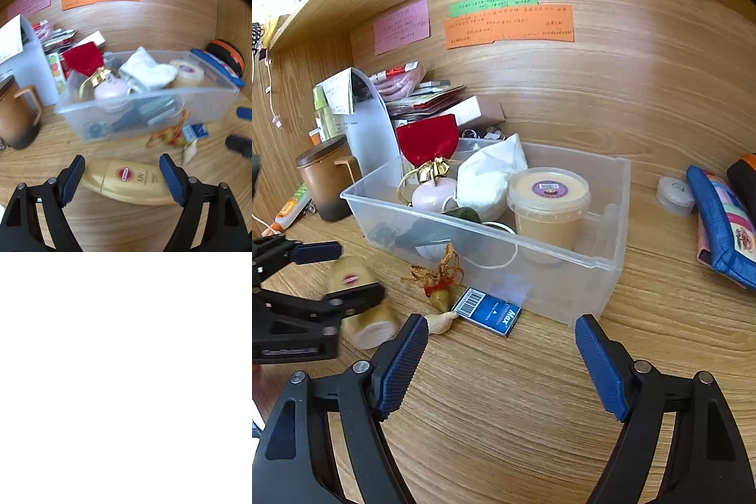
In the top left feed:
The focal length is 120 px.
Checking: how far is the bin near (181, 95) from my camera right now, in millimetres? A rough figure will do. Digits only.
115

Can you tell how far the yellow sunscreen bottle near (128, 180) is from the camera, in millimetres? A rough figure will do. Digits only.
103

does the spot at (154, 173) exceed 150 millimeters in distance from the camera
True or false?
false

